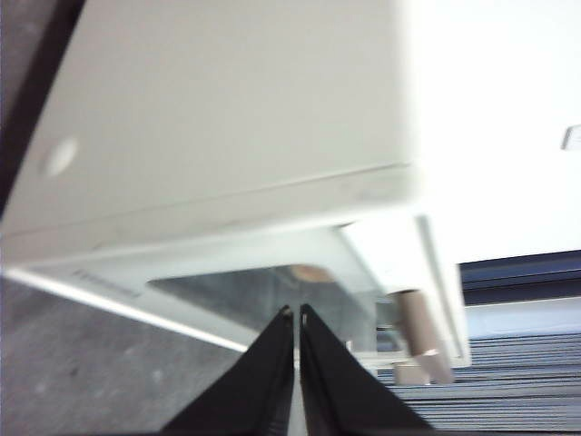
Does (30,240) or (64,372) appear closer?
(30,240)

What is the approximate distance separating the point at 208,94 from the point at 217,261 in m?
0.063

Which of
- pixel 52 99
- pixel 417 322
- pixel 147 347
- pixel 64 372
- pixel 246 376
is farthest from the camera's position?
pixel 147 347

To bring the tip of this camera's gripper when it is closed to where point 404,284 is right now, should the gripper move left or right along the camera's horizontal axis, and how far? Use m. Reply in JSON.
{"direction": "right", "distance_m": 0.044}

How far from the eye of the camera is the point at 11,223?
17.2cm

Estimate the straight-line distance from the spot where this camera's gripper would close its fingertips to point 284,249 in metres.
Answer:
0.029

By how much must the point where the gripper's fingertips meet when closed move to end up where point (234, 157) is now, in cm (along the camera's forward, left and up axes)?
(1.5, 2.2, 5.0)

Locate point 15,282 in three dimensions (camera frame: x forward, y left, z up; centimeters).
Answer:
(20.8, 14.1, -3.2)

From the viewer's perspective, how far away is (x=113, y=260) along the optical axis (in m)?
0.157

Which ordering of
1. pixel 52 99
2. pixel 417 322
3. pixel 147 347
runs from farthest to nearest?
pixel 147 347, pixel 52 99, pixel 417 322

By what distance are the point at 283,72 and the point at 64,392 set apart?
20.6 cm

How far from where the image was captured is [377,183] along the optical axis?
0.375 ft

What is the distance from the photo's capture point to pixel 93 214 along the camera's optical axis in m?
0.154

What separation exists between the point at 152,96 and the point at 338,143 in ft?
0.298

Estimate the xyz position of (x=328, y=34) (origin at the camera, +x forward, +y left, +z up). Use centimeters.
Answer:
(14.5, -1.1, 6.5)

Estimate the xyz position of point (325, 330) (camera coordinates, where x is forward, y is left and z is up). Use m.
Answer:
(0.101, -0.007, -0.027)

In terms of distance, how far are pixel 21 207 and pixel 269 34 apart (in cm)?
12.5

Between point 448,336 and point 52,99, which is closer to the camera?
point 52,99

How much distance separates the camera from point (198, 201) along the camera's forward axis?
0.449ft

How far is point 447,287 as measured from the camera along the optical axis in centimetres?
17.9

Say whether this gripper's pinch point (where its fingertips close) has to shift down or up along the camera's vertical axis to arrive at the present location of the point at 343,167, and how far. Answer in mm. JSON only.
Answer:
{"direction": "up", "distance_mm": 44}

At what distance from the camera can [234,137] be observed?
0.465ft

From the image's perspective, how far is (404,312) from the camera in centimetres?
17.8

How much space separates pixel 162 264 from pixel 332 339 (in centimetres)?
9.0

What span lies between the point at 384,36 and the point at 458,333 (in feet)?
0.645

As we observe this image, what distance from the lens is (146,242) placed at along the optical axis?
0.468 feet

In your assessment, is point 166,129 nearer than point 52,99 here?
Yes
